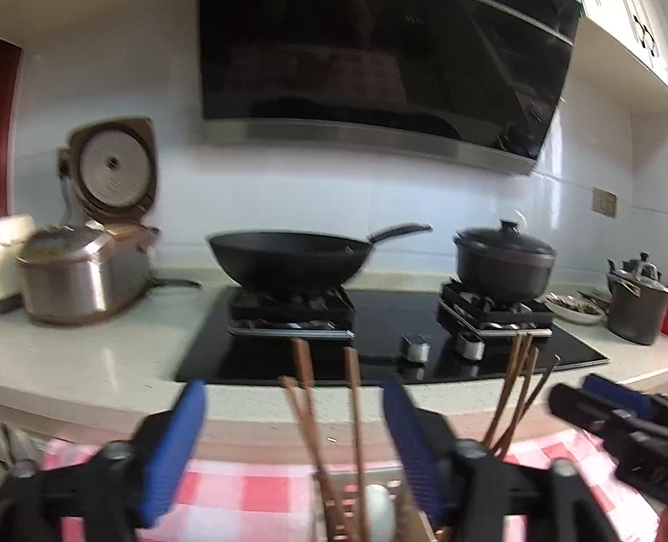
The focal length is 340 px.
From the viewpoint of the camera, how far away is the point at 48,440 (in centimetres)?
34.1

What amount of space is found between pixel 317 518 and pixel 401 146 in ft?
2.655

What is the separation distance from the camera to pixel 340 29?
23.63 inches

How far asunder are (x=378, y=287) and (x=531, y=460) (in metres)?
0.599

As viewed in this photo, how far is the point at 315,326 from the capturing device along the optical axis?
58.5 centimetres

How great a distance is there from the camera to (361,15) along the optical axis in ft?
1.906

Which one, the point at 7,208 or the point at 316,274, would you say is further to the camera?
the point at 7,208

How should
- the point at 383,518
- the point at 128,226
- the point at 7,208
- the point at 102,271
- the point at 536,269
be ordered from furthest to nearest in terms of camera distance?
the point at 7,208 → the point at 128,226 → the point at 536,269 → the point at 102,271 → the point at 383,518

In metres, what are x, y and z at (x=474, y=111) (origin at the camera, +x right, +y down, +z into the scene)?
(0.358, -0.398, 0.747)

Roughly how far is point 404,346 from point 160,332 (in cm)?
41.2

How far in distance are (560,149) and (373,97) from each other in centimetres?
75.0

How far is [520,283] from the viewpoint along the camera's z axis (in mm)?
611

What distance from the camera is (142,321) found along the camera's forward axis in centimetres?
57.6

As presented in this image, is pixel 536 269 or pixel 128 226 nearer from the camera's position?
pixel 536 269

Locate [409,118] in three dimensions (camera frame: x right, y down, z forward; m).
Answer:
(0.186, -0.365, 0.757)

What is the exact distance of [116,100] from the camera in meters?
0.746

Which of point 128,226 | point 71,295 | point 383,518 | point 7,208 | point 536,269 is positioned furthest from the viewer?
point 7,208

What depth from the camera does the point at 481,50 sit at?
635mm

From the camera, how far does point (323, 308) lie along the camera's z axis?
1.930 feet

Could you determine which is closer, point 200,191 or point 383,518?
point 383,518

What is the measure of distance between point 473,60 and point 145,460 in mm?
888

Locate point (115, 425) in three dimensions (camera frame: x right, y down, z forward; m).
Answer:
(-0.263, 0.187, 0.329)

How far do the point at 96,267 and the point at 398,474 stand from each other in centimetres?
58.6
